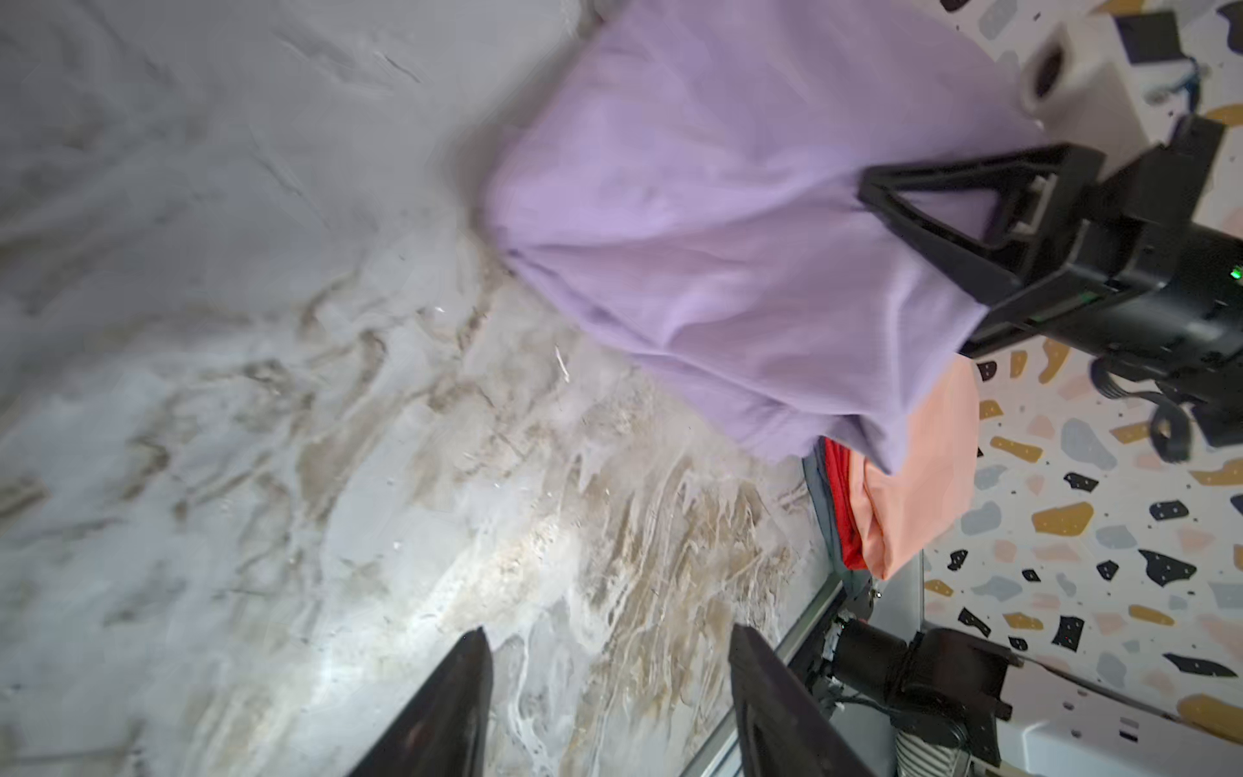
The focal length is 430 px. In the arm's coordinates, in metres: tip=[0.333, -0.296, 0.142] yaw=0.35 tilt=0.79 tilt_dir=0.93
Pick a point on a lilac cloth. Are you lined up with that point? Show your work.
Lilac cloth: pixel (680, 217)
Going straight down, the gripper lands at: (423, 517)
Offset right in the image ~ 0.103 m
Offset up in the image ~ 0.127 m
Image right, in the arm's axes = (cos(yaw), sin(yaw)) = (cos(0.35), sin(0.35)) = (0.939, 0.343)
Image up, in the arm's axes = (-sin(yaw), cos(yaw)) = (-0.343, 0.939)
Move = offset right * image right + offset up * image up = 0.103 * (0.939, 0.343) + 0.127 * (-0.343, 0.939) = (0.053, 0.155) m
New position = tip + move = (0.333, -0.296) + (0.053, 0.155) = (0.386, -0.141) m
Length of the move = sqrt(0.053**2 + 0.155**2) = 0.164 m
Lined up (within 0.02 m)? 0.164 >= 0.02, so no
